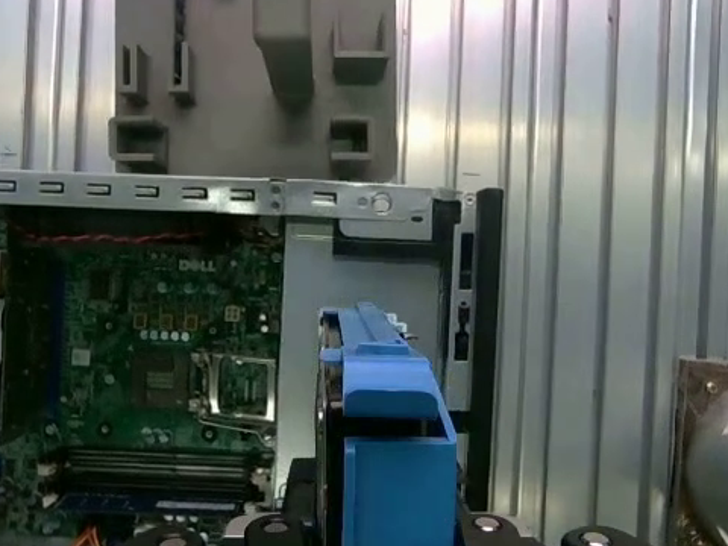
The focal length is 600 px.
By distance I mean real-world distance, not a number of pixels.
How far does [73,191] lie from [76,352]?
7.70 inches

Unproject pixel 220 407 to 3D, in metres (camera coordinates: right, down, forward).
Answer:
(-0.103, 0.096, 0.428)

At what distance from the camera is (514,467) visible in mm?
468

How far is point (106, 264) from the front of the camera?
423 mm

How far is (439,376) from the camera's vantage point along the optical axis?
0.295 m

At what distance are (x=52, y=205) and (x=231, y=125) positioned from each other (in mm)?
190

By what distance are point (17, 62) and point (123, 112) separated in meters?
0.096

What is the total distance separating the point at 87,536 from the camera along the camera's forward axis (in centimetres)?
39.9

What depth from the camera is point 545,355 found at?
0.466m

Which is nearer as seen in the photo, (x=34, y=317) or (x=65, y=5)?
(x=34, y=317)

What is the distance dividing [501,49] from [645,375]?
272 mm

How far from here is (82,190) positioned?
0.882 feet

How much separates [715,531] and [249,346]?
1.199 ft

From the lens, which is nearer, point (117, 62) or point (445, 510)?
point (445, 510)

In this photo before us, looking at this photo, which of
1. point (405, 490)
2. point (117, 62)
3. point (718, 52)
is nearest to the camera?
point (405, 490)

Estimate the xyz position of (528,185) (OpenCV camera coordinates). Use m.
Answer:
(0.125, -0.067, 0.463)

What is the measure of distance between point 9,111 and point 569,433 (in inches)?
19.26

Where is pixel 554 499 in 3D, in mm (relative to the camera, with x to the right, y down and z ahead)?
(145, 173, 471)

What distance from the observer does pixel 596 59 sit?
0.462 m

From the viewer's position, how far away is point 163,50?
1.406 feet

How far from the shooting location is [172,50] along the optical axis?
0.416m

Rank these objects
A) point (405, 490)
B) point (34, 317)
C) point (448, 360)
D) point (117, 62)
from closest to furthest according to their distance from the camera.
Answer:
point (405, 490) → point (448, 360) → point (34, 317) → point (117, 62)

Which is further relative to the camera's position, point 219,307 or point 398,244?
point 219,307
